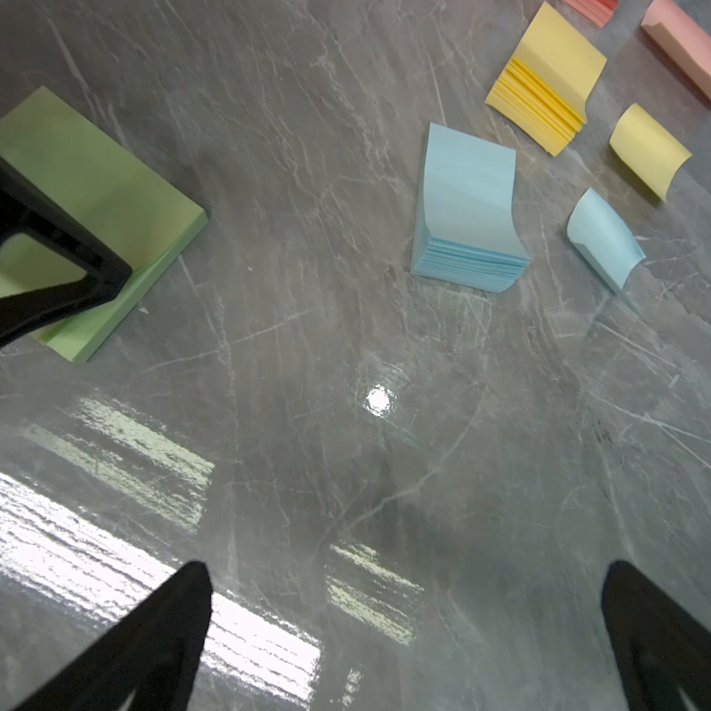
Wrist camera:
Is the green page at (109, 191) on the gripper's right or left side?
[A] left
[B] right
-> A
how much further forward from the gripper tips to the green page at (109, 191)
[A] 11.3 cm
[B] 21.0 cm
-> A
